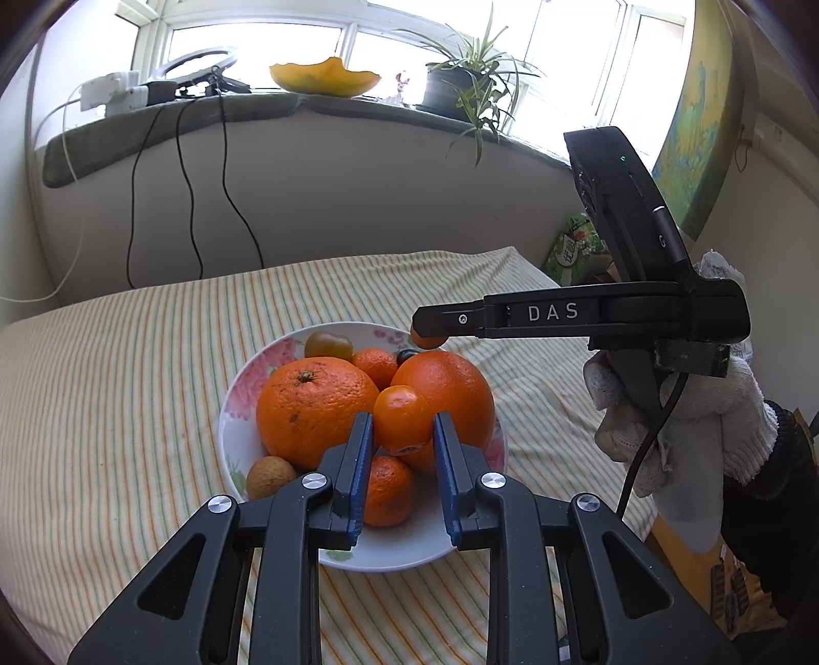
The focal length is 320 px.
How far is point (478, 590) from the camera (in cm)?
13.8
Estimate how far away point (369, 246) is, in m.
0.555
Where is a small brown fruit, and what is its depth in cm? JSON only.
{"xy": [267, 475], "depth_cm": 12.6}
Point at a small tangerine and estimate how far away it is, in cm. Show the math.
Pixel: (401, 418)
Endpoints: (387, 387), (415, 452)
Size in the image = √((415 − 387)² + (452 − 387)²) = 71 px
Actual size ≈ 2.7 cm
Depth = focal length × actual size / size in the image = 320 × 2.7 / 71 = 12.2 cm
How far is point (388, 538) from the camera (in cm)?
13.9
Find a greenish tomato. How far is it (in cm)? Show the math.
Pixel: (326, 346)
Endpoints: (304, 344), (353, 348)
Size in the image = √((353 − 304)² + (348 − 344)²) = 49 px
Actual size ≈ 3.3 cm
Depth = focal length × actual size / size in the image = 320 × 3.3 / 49 = 21.6 cm
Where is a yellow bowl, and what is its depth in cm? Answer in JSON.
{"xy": [323, 77], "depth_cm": 31.6}
